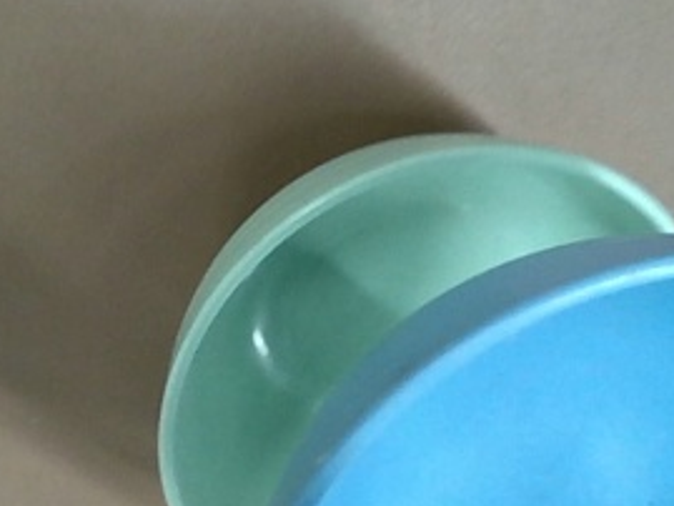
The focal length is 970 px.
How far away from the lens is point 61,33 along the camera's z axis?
22.0cm

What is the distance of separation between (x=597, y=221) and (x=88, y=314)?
5.12 inches

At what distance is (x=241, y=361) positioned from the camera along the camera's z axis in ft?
0.81

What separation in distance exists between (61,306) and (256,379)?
5.4 cm

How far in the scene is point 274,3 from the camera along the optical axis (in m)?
0.23

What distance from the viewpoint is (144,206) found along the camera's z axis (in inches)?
9.58

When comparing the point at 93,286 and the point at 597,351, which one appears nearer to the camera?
the point at 597,351

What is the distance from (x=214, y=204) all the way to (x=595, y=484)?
11.8 cm

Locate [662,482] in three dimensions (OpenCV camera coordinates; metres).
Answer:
(0.059, 0.042, 0.175)

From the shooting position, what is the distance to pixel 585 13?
251mm

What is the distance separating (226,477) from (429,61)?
0.380 ft

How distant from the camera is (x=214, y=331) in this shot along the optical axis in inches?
9.24

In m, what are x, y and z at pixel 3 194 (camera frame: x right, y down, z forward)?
(-0.081, -0.014, 0.233)

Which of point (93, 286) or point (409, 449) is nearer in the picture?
point (409, 449)

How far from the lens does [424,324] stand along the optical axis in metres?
0.14

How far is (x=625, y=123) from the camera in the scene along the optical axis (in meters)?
0.27

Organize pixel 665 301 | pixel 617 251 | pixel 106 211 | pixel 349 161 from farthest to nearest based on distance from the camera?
pixel 106 211
pixel 349 161
pixel 665 301
pixel 617 251

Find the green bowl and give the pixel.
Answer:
(344, 351)
